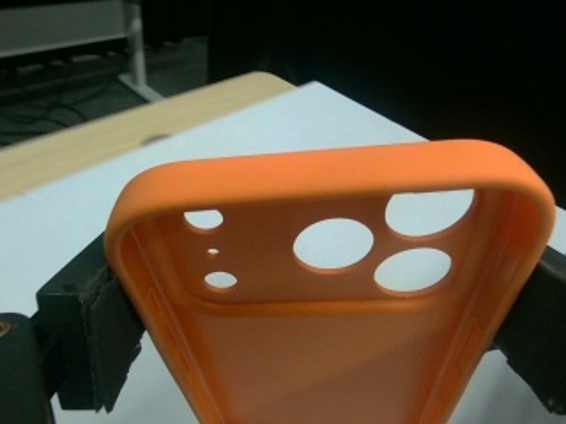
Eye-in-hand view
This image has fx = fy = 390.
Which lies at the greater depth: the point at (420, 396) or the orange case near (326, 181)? point at (420, 396)
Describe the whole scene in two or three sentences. An orange phone case with several round cutouts is held between two black gripper jaws. Behind it, a white sheet lies on a light wooden table. The background is dark, with some cables and a pale table leg visible at the upper left.
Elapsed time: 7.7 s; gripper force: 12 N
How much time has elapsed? 7.7 s
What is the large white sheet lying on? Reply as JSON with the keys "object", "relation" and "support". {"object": "white sheet", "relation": "on", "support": "wooden table"}
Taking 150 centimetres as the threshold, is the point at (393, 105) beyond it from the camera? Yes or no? No
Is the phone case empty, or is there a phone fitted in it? Empty
